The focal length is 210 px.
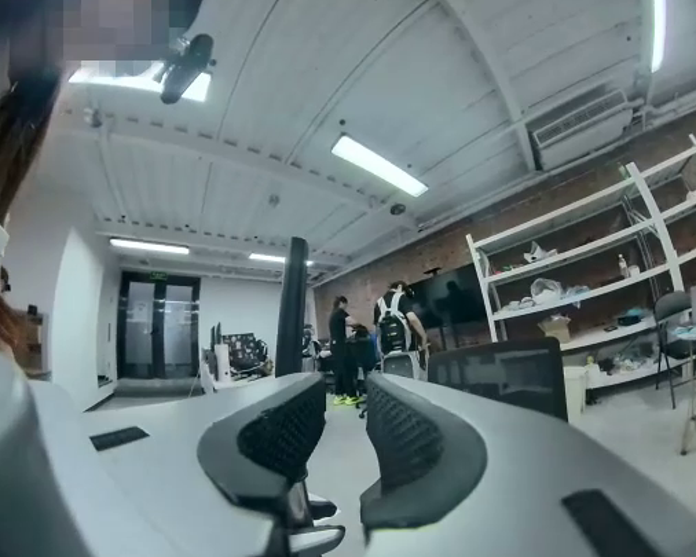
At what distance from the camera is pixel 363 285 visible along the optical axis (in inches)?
182.41

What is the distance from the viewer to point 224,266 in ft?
15.095

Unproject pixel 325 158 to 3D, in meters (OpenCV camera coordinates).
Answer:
(-0.255, -1.349, 2.140)

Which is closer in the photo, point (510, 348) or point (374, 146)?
point (510, 348)

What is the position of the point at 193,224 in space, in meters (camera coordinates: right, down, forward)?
(-2.530, -0.866, 2.881)

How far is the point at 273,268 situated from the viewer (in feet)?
16.380

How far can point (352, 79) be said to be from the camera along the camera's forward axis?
128.7 cm

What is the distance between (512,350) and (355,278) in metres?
4.272

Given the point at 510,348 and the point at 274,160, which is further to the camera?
the point at 274,160

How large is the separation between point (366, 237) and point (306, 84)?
10.062 ft

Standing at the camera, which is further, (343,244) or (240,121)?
(343,244)

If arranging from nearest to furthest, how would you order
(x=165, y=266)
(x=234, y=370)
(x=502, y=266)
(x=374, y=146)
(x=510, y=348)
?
(x=510, y=348)
(x=234, y=370)
(x=374, y=146)
(x=502, y=266)
(x=165, y=266)

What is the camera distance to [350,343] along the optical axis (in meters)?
2.804

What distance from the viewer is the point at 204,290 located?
4410 millimetres

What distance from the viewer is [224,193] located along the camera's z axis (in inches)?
93.57

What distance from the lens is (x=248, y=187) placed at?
2379 mm

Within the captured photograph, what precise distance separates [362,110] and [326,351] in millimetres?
3872

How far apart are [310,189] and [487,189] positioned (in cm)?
282.0

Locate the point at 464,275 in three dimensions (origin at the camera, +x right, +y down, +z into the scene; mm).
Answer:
(1553, -31, 2580)

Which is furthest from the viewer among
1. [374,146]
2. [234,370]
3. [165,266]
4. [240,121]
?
[165,266]

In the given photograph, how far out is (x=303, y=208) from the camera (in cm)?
302.0

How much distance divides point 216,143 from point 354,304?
3985mm

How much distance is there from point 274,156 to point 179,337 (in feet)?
14.893
